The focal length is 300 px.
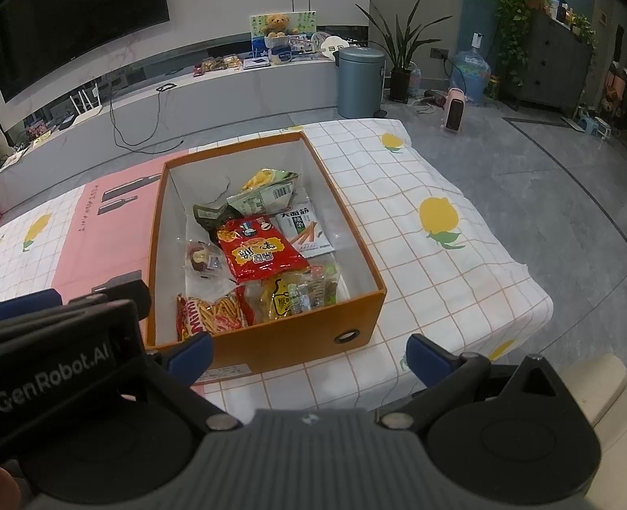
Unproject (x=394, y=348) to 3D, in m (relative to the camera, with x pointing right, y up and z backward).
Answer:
(0.094, -0.107, -0.327)

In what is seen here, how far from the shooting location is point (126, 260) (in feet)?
1.361

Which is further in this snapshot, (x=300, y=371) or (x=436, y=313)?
(x=436, y=313)

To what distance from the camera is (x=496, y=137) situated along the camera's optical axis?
1.478 metres

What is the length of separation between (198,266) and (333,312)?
0.705ft

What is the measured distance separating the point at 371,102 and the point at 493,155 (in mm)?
717

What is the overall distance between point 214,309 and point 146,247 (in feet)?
0.686

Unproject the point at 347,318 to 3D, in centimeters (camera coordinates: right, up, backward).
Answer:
(3.0, -5.5, -25.7)

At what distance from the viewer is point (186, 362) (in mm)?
101

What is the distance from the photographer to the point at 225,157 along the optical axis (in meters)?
0.412

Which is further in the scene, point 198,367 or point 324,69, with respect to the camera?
point 324,69

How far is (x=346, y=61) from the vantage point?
4.199ft

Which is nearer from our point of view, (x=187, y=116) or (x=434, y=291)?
(x=434, y=291)

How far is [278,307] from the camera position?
325 mm

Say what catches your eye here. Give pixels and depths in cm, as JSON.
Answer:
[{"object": "orange cardboard box", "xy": [300, 331], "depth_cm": 24.9}, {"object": "Mimi stick-snack bag", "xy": [212, 317], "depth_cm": 30.9}, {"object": "red packet", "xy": [258, 249], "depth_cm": 35.3}, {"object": "yellow-green bag", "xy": [268, 183], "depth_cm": 39.0}]

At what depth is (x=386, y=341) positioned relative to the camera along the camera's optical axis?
13.07 inches

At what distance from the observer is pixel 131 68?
4.159 feet

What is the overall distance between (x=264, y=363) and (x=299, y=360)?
4.0cm
